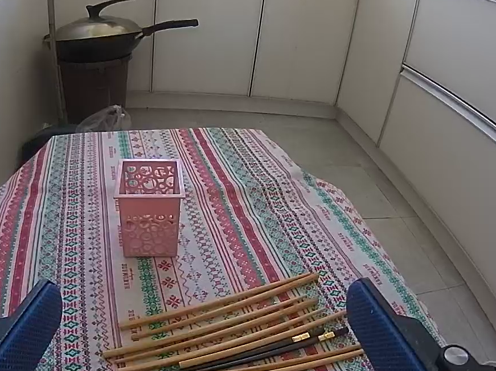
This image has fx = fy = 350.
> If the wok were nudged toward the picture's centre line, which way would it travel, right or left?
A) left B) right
B)
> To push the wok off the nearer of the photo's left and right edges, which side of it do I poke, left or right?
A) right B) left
A)
